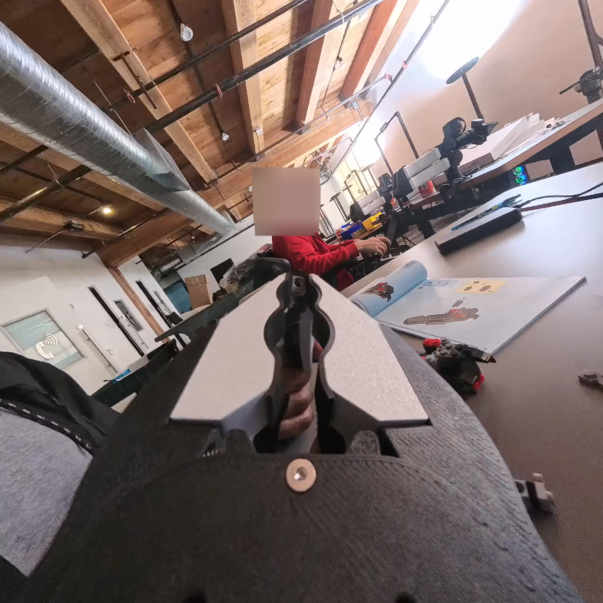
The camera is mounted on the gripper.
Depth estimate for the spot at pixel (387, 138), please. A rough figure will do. 457 cm.
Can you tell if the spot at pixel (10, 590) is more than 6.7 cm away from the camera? Yes.
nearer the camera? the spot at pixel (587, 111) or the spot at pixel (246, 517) The spot at pixel (246, 517).
